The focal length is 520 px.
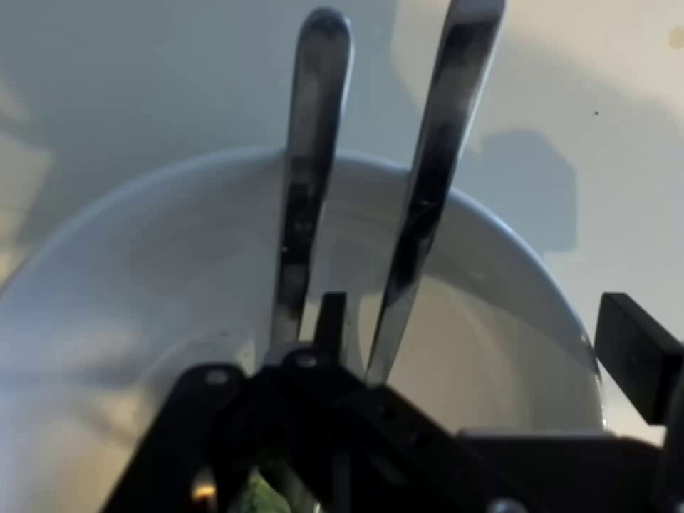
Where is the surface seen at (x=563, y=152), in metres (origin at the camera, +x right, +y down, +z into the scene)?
(0.086, -0.040, 0.197)

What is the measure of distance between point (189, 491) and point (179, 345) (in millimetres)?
115

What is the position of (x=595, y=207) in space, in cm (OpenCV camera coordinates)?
(10.0, -1.9, 20.0)

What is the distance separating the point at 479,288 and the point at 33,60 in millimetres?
172

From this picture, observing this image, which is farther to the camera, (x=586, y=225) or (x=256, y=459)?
(x=586, y=225)

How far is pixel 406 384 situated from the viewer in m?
0.20

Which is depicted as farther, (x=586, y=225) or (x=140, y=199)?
(x=586, y=225)

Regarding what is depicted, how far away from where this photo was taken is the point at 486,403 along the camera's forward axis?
0.20 m

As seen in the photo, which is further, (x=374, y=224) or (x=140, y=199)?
(x=374, y=224)

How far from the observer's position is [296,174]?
0.444 feet

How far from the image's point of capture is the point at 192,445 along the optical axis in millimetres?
92

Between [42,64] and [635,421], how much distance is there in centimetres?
26.2

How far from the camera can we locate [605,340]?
0.15 m

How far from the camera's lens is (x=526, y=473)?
8.4 cm

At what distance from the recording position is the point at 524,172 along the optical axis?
0.20m

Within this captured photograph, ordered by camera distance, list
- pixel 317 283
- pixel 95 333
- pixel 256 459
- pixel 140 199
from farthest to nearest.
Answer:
pixel 317 283 > pixel 95 333 > pixel 140 199 > pixel 256 459

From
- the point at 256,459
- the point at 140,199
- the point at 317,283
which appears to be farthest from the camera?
the point at 317,283

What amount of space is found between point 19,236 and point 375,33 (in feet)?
0.47

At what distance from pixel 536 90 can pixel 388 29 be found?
2.37 inches

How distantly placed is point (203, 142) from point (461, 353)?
0.12 metres

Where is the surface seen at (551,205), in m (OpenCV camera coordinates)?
(0.081, -0.020, 0.199)

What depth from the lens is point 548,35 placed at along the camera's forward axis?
19.2cm

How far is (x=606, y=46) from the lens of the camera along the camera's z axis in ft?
0.64
